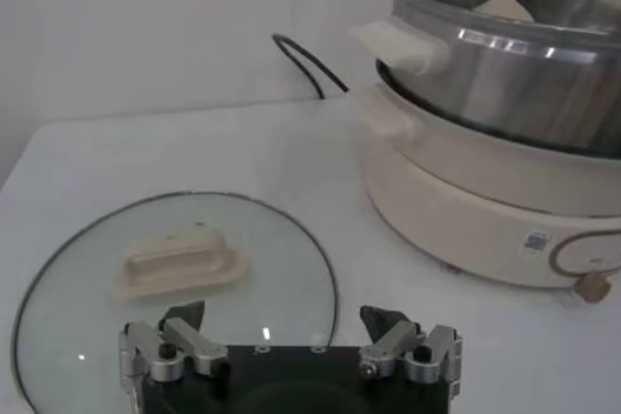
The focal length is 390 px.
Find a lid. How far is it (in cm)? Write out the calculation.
Pixel: (273, 308)
Opposite edges: (14, 369), (311, 237)
Size in the image = sqrt((311 - 14)^2 + (369 - 237)^2) = 325 px
Physical size: about 29.0 cm
Distance from the camera = focal length * physical size / size in the image = 390 * 29.0 / 325 = 34.8 cm
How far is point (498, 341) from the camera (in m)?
0.328
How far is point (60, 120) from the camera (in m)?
0.599
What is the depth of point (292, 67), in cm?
61.9
